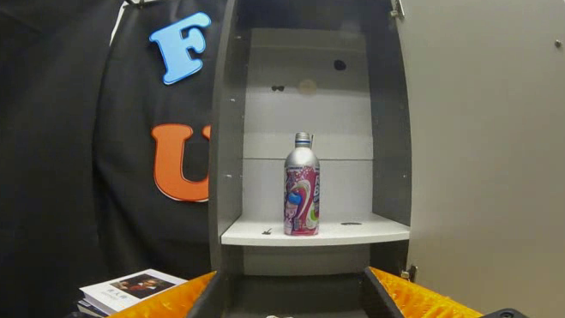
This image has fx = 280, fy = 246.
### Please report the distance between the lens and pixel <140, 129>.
0.883 m

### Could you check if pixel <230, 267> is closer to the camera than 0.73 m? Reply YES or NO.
YES

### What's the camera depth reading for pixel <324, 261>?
0.659 m

